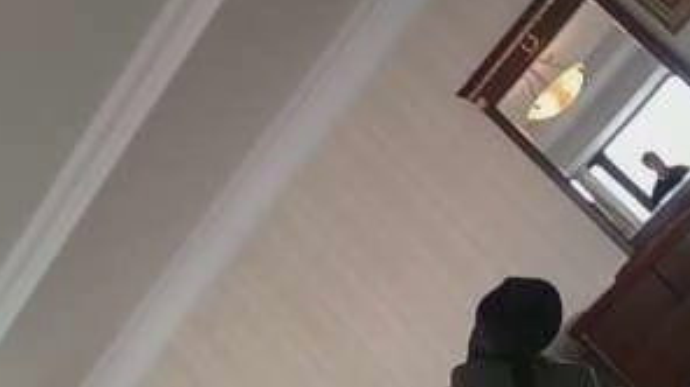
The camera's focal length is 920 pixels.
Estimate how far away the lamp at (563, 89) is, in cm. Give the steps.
Physical size ≈ 29.4 cm
Edges: (532, 121), (583, 70)
Size in pixels = √((583 − 532)² + (121 − 70)²) = 72 px
Distance = focal length × physical size ÷ size in pixels = 920 × 29.4 ÷ 72 = 375.7 cm
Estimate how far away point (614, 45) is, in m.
3.596
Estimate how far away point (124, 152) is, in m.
3.402
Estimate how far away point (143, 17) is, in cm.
309.9
